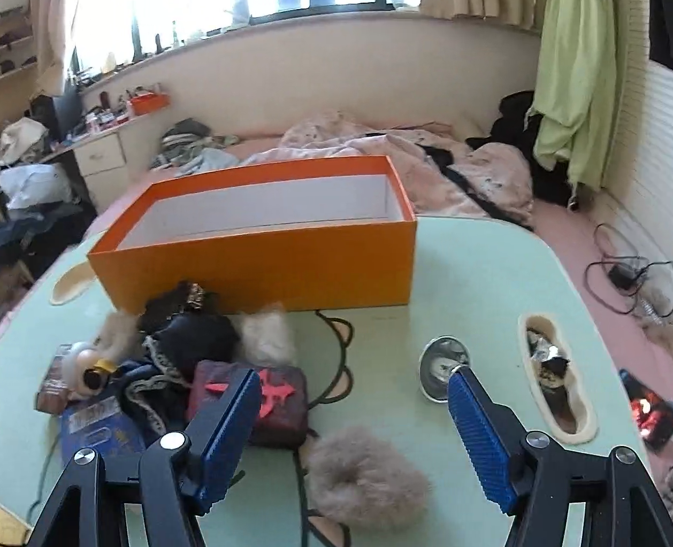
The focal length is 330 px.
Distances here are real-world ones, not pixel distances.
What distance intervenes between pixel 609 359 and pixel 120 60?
2.281 metres

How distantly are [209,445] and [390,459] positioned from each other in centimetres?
7.6

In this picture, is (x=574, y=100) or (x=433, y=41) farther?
(x=433, y=41)

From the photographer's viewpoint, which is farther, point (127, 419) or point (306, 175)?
point (306, 175)

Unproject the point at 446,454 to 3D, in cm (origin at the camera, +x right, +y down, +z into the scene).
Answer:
(5.3, 8.9, 13.8)

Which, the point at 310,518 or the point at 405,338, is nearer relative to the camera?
the point at 310,518

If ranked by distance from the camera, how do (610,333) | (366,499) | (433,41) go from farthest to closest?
(433,41) > (610,333) > (366,499)

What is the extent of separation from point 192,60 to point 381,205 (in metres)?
1.556

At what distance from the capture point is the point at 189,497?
0.054m

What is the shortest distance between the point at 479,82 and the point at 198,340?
1.433 m

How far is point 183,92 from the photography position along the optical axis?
1351 mm

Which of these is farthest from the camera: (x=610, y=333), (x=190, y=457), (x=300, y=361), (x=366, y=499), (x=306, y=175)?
(x=610, y=333)

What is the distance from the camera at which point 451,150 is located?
1035 millimetres

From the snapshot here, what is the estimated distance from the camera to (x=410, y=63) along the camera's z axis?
3.763ft

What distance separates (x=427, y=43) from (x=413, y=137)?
45.9 centimetres

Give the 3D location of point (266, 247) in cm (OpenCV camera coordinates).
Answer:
(-4.1, -1.5, 18.9)

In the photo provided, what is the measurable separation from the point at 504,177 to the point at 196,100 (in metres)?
1.429

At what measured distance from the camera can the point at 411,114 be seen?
1282 mm

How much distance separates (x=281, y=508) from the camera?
0.401ft

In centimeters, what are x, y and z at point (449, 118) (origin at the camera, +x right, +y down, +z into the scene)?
(47.6, -67.6, 125.3)

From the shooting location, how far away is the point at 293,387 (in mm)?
148

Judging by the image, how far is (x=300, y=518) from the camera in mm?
118

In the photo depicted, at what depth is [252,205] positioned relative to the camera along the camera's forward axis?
30.3cm
